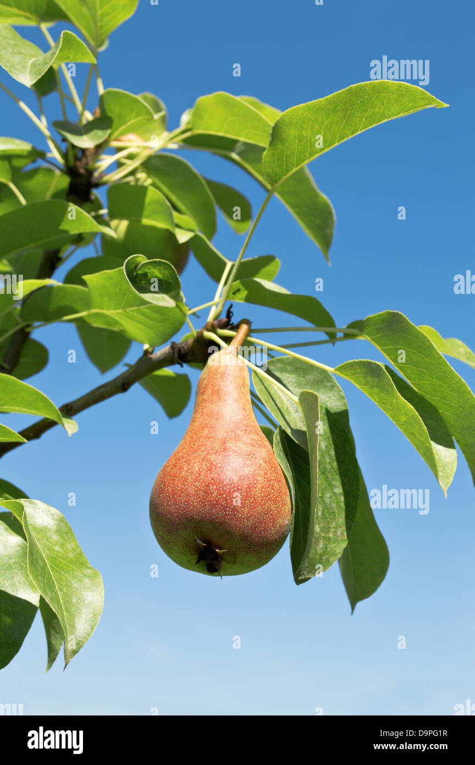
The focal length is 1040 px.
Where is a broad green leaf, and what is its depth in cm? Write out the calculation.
Location: (323, 468)
Edge pixels: (302, 361), (327, 566)
Apparent size = √((327 - 302)² + (566 - 361)²) = 207 px
Real size ≈ 9.2 cm
Depth = focal length × real size / apparent size = 1040 × 9.2 / 207 = 46.2 cm
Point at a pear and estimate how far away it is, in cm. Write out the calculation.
Location: (221, 480)
Edge pixels: (218, 572), (239, 333)
Apparent size = √((239 - 218)² + (572 - 333)²) = 240 px
Real size ≈ 9.9 cm
Depth = focal length × real size / apparent size = 1040 × 9.9 / 240 = 42.9 cm
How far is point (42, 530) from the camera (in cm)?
45.3
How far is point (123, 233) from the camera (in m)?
0.616
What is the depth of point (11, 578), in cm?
45.1
